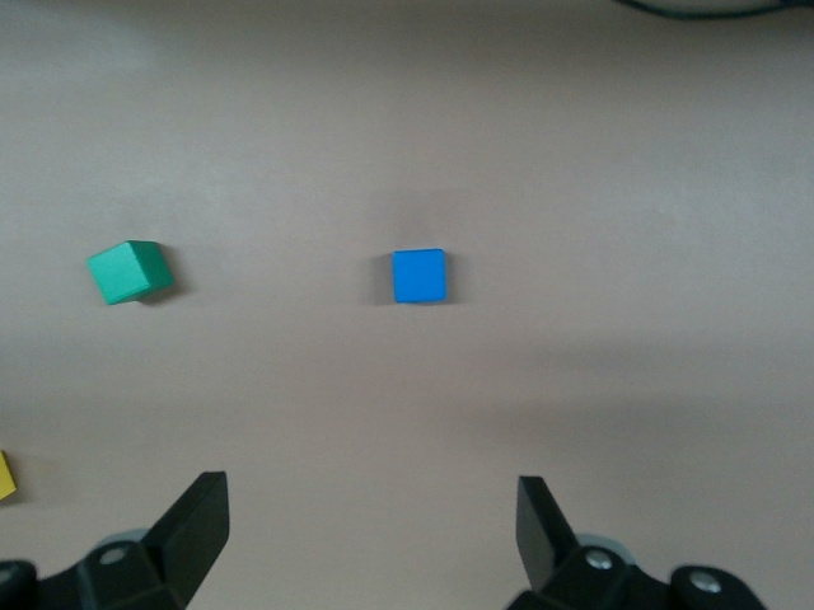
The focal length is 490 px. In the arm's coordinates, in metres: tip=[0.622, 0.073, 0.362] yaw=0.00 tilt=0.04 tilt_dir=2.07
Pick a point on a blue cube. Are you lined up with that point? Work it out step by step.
Blue cube: pixel (419, 275)
Going straight down, the gripper lands at: (404, 337)
Error right in the picture ~ 0.016 m
Error up in the picture ~ 0.066 m
Picture right, in the arm's axes = (cos(yaw), sin(yaw)) = (cos(0.00), sin(0.00)) = (1.000, 0.000)
Picture up, in the arm's axes = (-sin(yaw), cos(yaw)) = (0.000, 1.000)
Move = error right * picture right + error up * picture up = 0.016 * (1.000, 0.000) + 0.066 * (0.000, 1.000) = (0.016, 0.066) m
New position = tip + move = (0.622, 0.073) + (0.016, 0.066) = (0.638, 0.139) m
Length of the move = sqrt(0.016**2 + 0.066**2) = 0.068 m
Lined up (within 0.02 m)? 0.068 >= 0.02, so no
